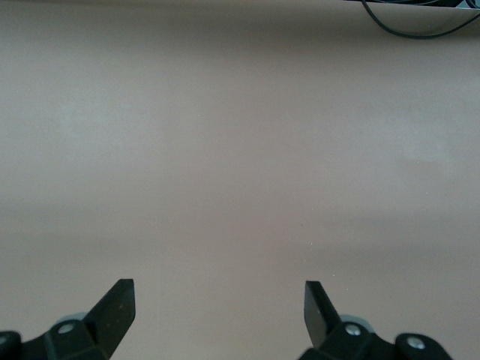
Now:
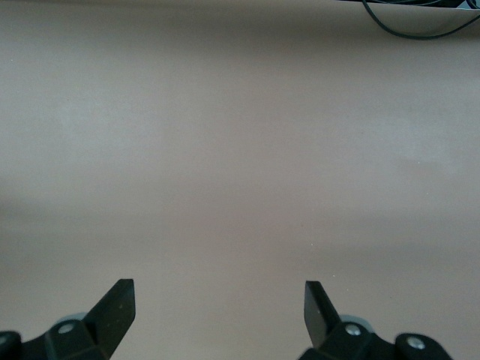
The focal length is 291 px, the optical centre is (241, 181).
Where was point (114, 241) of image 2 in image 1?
[113, 241]
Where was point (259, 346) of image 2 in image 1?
[259, 346]
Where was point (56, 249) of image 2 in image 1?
[56, 249]
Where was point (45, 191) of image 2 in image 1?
[44, 191]
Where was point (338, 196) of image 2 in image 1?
[338, 195]
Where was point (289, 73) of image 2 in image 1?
[289, 73]
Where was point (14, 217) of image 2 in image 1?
[13, 217]
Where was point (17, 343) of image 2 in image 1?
on the gripper
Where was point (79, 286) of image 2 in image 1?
[79, 286]
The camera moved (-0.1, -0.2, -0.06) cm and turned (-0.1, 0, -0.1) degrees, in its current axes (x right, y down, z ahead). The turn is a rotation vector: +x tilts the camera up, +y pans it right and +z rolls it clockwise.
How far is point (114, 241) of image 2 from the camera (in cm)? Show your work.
Match in image 1: (113, 241)
Lens distortion: small
Without the rotation = (113, 241) rotated by (0.1, 0, 0.1) degrees = (113, 240)
Disparity in x = 113 - 114 = -1 px, too small to triangulate
Estimated depth ≈ 57.5 cm
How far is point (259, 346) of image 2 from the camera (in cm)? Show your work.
Match in image 1: (259, 346)
Lens distortion: small
Without the rotation = (259, 346) rotated by (0.1, 0, 0.1) degrees = (259, 345)
Disparity in y = 345 - 346 = -1 px, too small to triangulate
Estimated depth ≈ 59.0 cm
